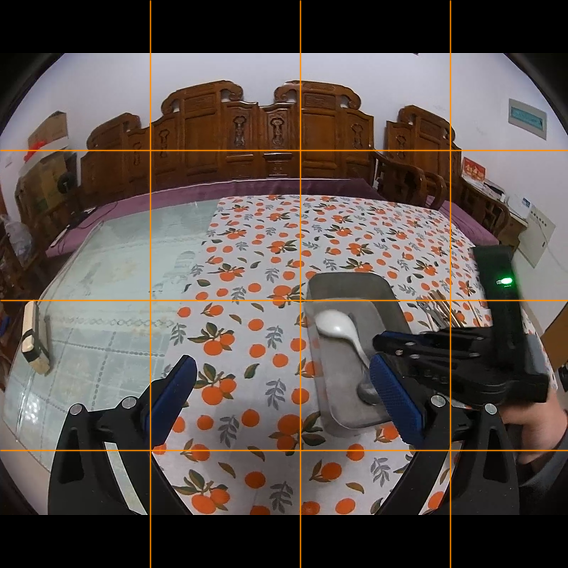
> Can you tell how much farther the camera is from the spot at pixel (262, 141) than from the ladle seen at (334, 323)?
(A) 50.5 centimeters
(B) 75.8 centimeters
B
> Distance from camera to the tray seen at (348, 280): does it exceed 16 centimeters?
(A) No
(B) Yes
B
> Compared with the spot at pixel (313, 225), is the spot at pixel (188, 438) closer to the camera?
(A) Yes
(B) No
A
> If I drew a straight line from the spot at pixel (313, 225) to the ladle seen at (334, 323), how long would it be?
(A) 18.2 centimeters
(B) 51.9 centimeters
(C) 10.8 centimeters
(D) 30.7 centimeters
D
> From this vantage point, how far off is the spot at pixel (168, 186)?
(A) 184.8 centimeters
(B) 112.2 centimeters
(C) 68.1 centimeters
B
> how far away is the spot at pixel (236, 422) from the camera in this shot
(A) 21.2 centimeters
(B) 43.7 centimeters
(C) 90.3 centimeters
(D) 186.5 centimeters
A
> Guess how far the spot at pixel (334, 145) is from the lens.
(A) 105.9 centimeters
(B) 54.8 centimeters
A
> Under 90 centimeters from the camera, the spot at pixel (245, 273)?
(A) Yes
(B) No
A
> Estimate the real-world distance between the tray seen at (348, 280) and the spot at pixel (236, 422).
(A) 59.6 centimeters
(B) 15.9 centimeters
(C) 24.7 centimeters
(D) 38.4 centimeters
C
